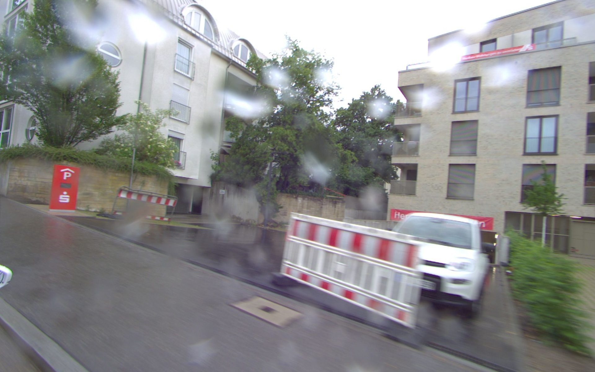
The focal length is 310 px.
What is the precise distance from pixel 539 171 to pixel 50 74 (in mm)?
25631

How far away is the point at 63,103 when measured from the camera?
472 inches

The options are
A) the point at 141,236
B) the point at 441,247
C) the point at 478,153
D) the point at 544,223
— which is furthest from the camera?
the point at 478,153

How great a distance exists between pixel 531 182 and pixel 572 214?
345 centimetres

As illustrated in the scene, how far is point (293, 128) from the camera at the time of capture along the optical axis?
20550mm

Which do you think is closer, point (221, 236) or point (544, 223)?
point (544, 223)

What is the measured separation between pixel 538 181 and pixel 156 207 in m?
21.6

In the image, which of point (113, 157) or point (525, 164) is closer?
point (113, 157)

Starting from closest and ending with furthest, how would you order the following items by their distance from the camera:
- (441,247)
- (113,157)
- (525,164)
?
(441,247) < (113,157) < (525,164)

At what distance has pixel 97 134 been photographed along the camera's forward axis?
13846 millimetres

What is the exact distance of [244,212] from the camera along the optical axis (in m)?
20.6

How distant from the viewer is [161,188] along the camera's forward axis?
14011mm

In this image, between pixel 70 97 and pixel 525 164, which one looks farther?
pixel 525 164

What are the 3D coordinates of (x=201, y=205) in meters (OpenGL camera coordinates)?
(-7.40, -0.85, -23.23)

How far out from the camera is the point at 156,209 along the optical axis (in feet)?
45.5

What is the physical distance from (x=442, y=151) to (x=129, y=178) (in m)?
19.4

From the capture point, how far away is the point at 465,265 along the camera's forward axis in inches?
178

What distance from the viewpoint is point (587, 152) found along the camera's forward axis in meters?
17.5

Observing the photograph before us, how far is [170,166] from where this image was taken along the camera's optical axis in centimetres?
1528

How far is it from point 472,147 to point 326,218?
1124cm

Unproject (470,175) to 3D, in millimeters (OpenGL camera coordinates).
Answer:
(11609, 1207, -20656)

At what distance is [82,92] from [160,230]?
637 centimetres

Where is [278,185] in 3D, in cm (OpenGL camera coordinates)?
(-155, 65, -2333)
